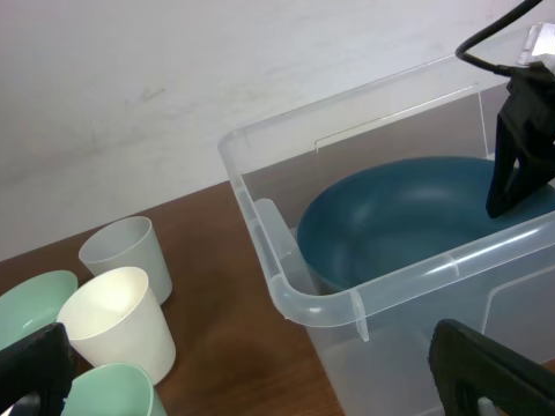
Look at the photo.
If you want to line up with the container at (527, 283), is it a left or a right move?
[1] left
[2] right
[2] right
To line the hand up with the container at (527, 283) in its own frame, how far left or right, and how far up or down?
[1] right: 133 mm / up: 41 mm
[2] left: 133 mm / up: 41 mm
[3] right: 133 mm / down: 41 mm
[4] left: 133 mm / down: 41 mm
[3] right: 133 mm / down: 41 mm
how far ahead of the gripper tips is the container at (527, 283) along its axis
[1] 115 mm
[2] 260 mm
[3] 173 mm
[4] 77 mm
[4] 77 mm
